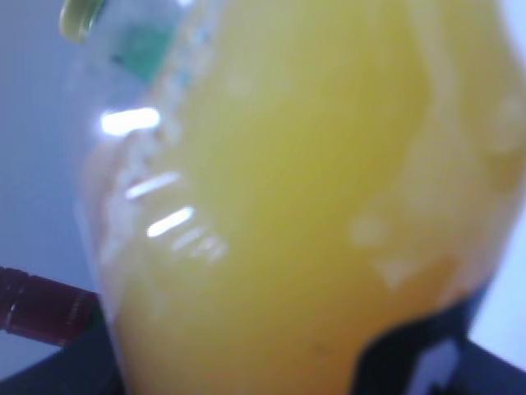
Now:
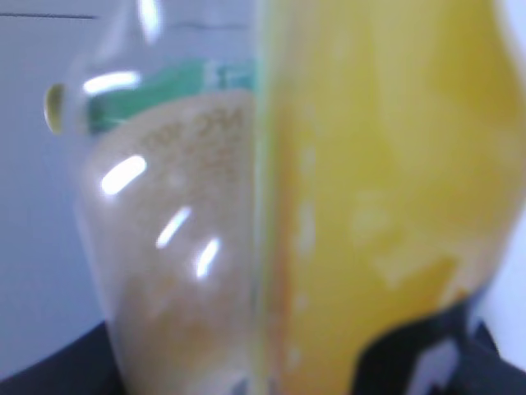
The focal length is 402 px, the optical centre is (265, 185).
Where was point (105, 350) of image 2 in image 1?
on the gripper
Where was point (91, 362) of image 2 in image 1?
on the gripper
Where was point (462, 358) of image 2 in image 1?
on the gripper
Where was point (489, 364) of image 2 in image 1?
on the gripper
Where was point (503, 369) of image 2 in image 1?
on the gripper
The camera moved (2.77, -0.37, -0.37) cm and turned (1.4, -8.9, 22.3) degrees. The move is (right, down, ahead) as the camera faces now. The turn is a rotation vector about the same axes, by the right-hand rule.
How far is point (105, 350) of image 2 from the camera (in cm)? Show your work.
In image 1: it moves with the camera, so can't triangulate
Estimated depth: about 7.3 cm
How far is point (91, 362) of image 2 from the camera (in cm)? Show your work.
In image 1: it moves with the camera, so can't triangulate
Estimated depth: about 6.9 cm
